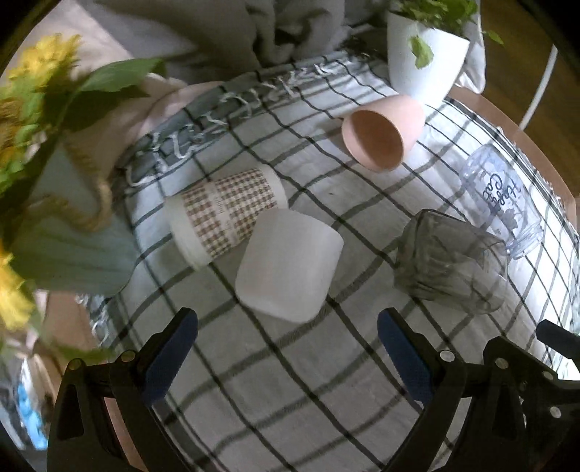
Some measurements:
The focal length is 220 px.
camera range to the spot at (295, 231) ... 5.5 inches.
depth of the spot at (291, 214) ... 5.6 inches.
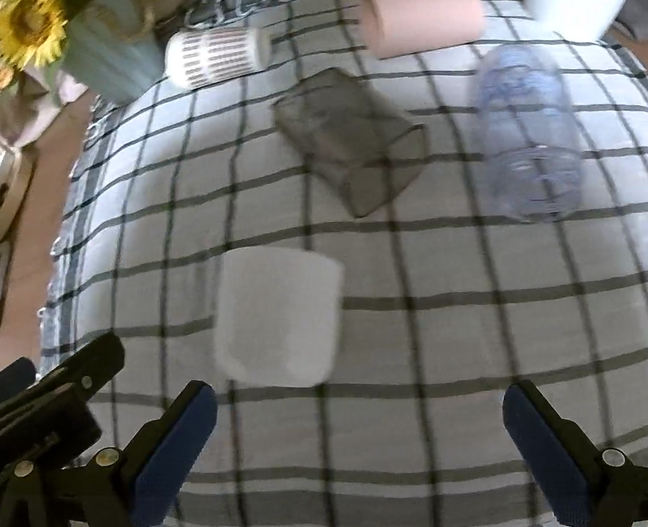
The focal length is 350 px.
camera range to the spot at (557, 233) ... 7.7 inches.
depth of the spot at (486, 493) ... 6.0 inches.
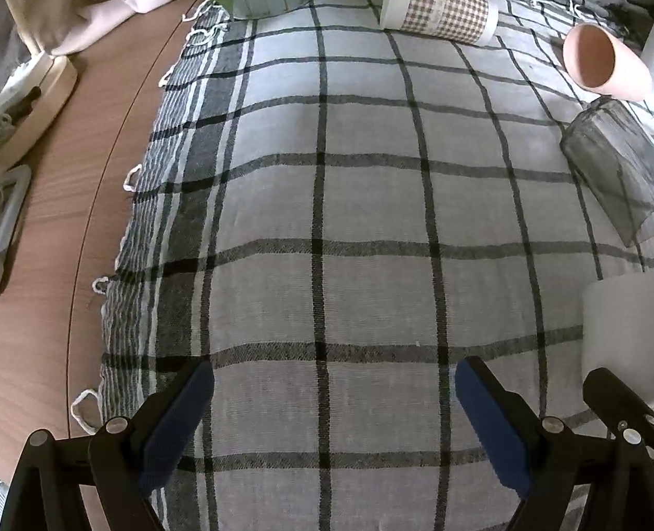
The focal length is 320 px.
camera range to the spot at (380, 376) ... 5.6 inches.
depth of the spot at (366, 305) ... 6.1 inches.
